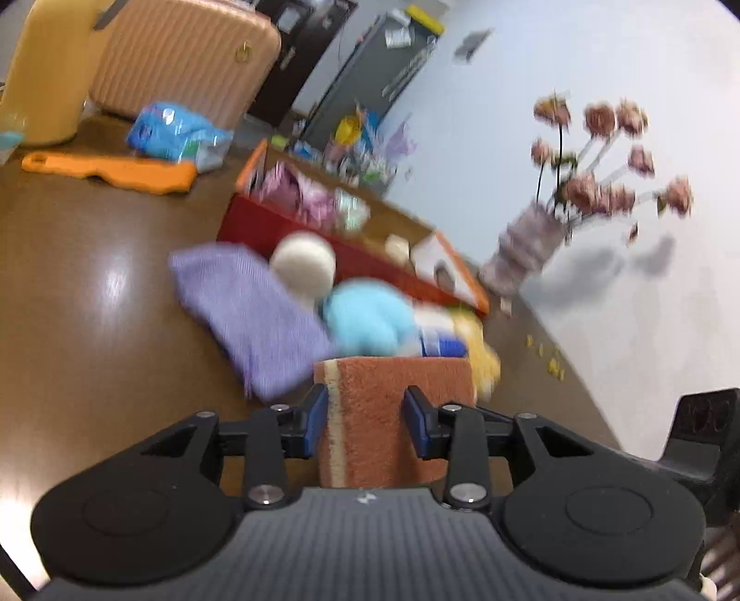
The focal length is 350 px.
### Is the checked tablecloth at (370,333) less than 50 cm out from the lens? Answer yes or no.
not visible

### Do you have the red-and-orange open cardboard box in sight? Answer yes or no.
yes

